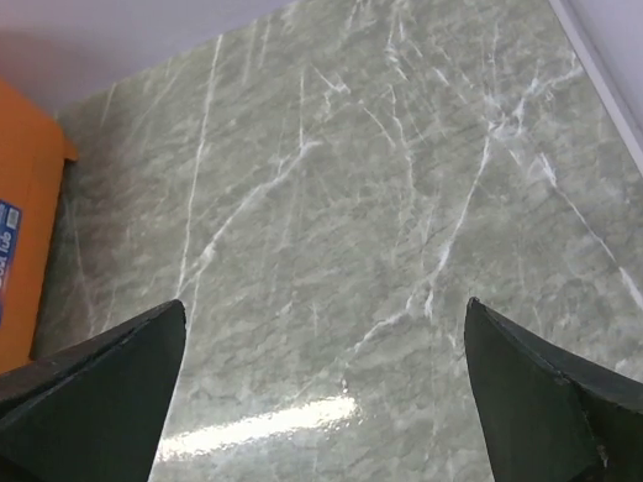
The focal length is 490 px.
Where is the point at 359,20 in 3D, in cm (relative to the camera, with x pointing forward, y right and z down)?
(50.9, 4.0, -22.9)

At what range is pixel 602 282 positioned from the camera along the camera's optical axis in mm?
339

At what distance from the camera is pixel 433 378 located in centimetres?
35.6

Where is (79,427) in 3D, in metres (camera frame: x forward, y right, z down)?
(0.092, -0.046, 0.035)

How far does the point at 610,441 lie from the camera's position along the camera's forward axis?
6.6cm

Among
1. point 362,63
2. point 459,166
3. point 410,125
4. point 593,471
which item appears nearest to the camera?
point 593,471

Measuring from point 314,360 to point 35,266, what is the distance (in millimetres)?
304

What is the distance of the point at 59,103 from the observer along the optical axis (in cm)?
63.1

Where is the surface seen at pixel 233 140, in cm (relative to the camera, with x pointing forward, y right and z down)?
(50.9, -9.0, -10.4)

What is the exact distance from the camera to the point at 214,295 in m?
0.450

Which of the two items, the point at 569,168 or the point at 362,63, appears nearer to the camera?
the point at 569,168

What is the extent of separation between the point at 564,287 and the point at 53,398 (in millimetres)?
346

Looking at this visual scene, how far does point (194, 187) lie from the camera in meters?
0.505

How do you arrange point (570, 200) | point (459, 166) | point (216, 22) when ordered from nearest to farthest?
point (570, 200), point (459, 166), point (216, 22)

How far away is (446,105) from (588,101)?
11.6 centimetres

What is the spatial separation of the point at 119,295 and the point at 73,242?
3.94 inches

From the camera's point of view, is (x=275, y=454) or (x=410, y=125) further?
(x=410, y=125)

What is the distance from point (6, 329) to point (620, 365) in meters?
0.508

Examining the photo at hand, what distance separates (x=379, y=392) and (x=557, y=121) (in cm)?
26.3

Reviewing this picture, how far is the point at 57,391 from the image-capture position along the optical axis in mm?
85

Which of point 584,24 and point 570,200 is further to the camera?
point 584,24

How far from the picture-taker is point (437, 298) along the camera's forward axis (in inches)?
14.84

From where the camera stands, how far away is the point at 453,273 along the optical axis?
0.379 metres
